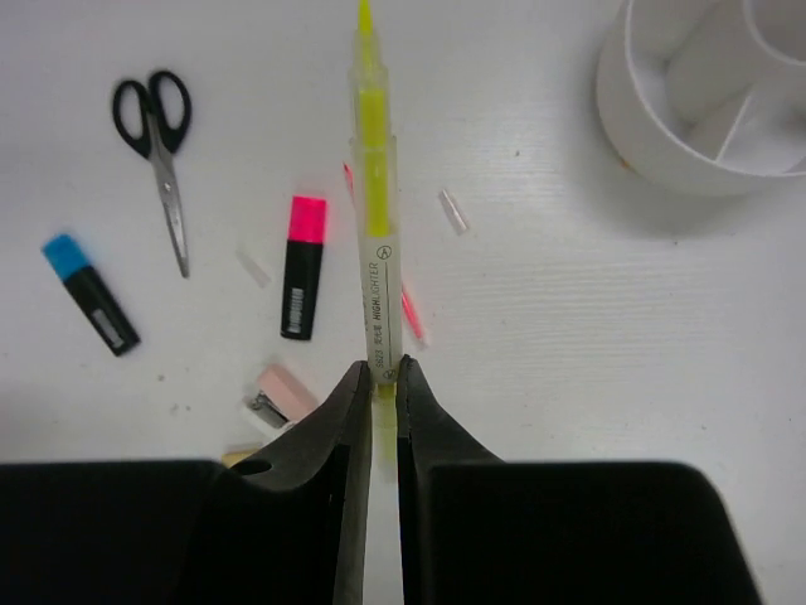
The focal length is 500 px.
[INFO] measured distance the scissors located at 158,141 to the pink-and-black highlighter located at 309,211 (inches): 5.4
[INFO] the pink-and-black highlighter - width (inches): 1.1
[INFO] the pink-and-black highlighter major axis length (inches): 4.1
